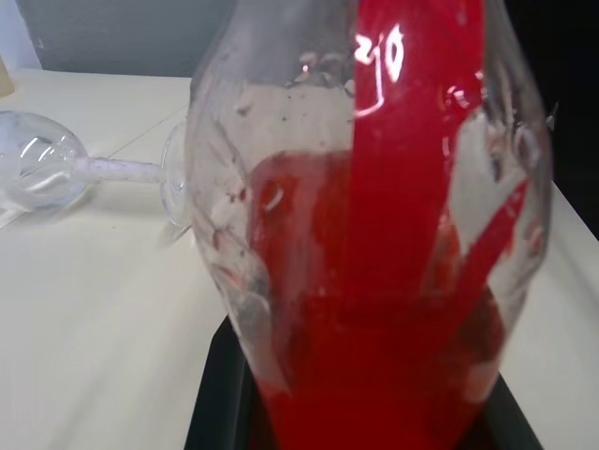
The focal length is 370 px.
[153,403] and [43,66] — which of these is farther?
[43,66]

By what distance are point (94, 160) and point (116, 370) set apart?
15.3cm

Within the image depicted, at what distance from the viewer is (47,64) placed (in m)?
0.771

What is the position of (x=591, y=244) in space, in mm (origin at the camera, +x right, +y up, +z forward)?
(191, -12, 238)

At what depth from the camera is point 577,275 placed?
0.228 meters

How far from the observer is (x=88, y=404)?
16.4 cm

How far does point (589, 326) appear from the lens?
0.200m

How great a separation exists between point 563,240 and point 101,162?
321 mm

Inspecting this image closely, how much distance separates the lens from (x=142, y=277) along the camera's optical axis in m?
0.232

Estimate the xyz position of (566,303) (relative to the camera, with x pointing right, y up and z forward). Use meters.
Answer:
(0.156, -0.045, 0.212)

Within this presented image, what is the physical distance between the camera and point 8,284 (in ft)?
0.743

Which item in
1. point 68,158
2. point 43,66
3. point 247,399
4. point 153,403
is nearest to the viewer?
point 247,399

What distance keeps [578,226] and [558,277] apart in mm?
49

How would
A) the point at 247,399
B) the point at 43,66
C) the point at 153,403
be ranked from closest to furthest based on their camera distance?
the point at 247,399
the point at 153,403
the point at 43,66

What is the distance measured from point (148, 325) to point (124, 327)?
13 mm

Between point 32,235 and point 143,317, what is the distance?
13.2 cm

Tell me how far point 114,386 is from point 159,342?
0.029 m

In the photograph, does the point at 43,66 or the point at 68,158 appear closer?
the point at 68,158

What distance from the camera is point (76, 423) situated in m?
0.158

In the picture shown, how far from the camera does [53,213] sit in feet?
0.952

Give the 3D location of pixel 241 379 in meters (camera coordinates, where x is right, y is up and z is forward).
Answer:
(-0.010, -0.025, 0.061)

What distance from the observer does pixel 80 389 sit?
171 millimetres
